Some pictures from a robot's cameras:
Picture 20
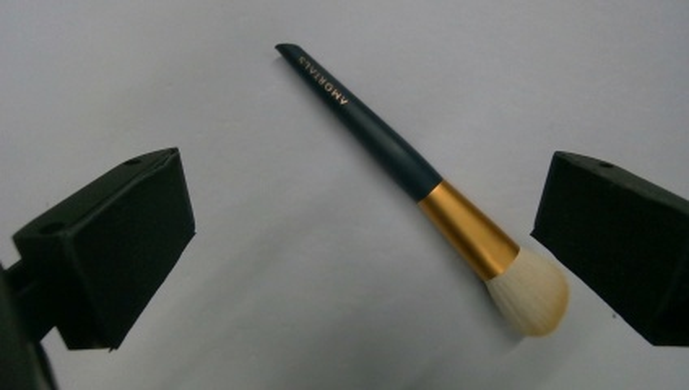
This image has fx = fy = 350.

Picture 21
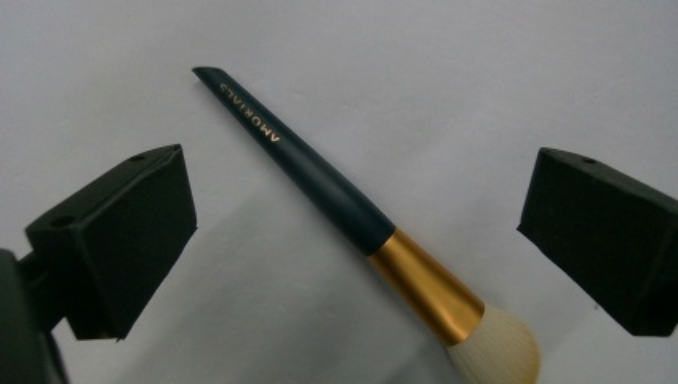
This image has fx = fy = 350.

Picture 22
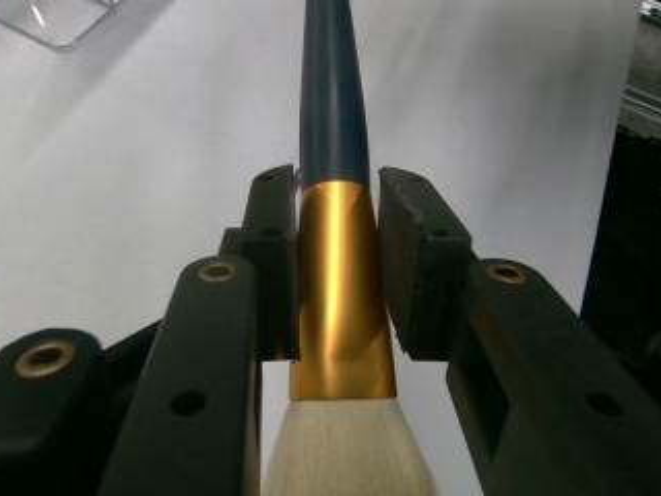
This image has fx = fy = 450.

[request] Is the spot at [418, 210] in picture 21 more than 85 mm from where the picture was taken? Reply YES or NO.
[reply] YES
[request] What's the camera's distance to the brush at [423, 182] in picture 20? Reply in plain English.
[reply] 156 mm.
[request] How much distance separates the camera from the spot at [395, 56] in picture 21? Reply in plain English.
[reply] Roughly 147 mm from the viewpoint.
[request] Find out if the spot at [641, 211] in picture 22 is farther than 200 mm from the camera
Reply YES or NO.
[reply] YES
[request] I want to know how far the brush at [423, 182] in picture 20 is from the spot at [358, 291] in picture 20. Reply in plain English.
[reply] It's about 58 mm.
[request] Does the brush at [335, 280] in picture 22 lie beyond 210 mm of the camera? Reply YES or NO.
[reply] NO
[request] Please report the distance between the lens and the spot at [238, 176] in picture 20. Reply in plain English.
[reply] Depth: 166 mm.
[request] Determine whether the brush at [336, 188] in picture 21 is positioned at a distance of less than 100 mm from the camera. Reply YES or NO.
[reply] NO
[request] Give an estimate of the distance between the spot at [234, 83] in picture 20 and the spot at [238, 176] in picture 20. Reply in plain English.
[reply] Around 45 mm, point to point.
